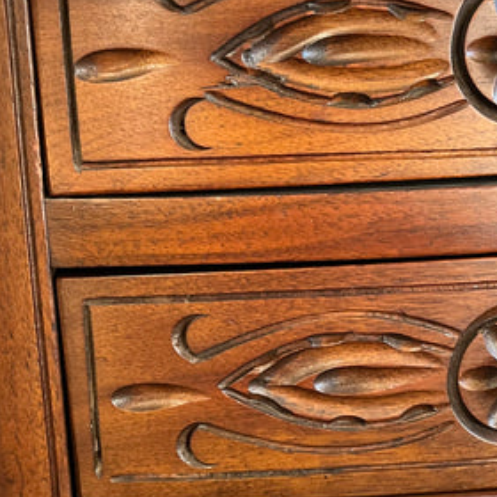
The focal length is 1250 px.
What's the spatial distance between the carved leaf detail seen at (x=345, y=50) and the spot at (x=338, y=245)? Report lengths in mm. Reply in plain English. Around 79 mm.
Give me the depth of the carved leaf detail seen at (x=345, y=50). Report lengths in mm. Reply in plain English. Maybe 503 mm.
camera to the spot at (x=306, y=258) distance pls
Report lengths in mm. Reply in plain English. Maybe 513 mm.
